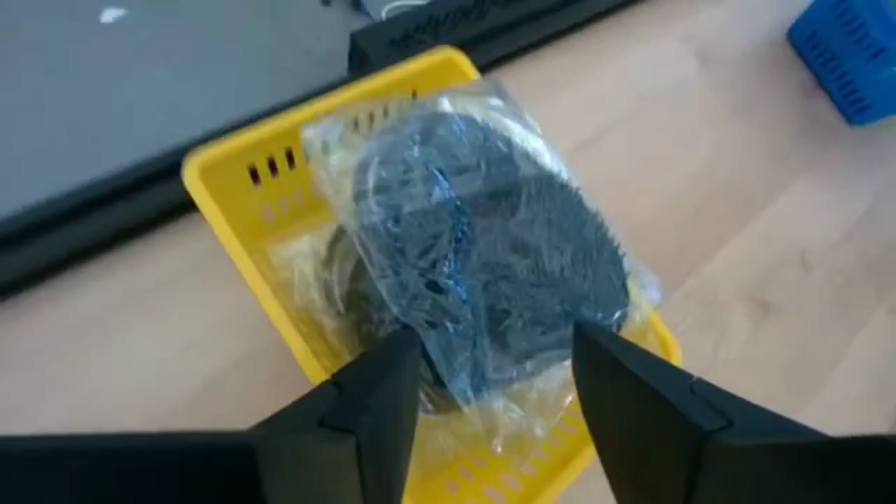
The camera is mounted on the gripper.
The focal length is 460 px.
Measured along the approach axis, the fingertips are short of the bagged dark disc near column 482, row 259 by 52 mm.
